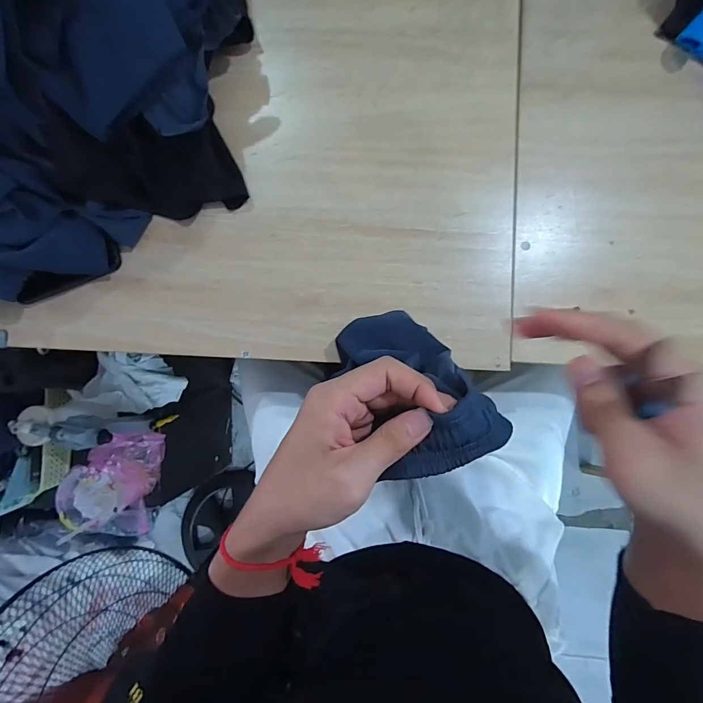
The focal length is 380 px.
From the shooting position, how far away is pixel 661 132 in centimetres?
49.9

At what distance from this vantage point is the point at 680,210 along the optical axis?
0.490 m

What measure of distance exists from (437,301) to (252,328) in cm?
24.8

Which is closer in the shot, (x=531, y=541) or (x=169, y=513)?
(x=531, y=541)

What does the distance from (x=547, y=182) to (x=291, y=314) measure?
0.381 metres

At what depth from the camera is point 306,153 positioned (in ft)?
1.691

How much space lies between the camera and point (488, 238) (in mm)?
494

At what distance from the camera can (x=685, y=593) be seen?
250mm

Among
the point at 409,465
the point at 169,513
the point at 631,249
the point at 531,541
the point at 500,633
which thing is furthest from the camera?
the point at 169,513

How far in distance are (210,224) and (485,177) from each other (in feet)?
1.226

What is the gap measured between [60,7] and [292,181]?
0.270 metres

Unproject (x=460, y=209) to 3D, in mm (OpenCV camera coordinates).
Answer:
(144, -188, 497)

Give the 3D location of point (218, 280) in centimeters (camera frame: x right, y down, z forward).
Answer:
(-17.8, -9.5, 50.3)

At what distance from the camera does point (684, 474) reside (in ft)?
0.664

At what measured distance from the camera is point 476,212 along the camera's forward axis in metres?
0.495

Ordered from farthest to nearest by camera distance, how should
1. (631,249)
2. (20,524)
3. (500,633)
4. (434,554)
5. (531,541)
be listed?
(20,524) → (631,249) → (531,541) → (434,554) → (500,633)

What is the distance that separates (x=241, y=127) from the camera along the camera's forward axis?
1.711 feet

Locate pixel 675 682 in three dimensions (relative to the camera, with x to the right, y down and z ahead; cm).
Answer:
(26.3, 26.8, 30.4)

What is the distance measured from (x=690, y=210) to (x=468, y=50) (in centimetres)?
36.4

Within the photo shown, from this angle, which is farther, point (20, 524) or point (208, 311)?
point (20, 524)

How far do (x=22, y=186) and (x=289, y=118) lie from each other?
1.112 feet

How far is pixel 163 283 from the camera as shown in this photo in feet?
1.658

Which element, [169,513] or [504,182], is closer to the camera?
[504,182]
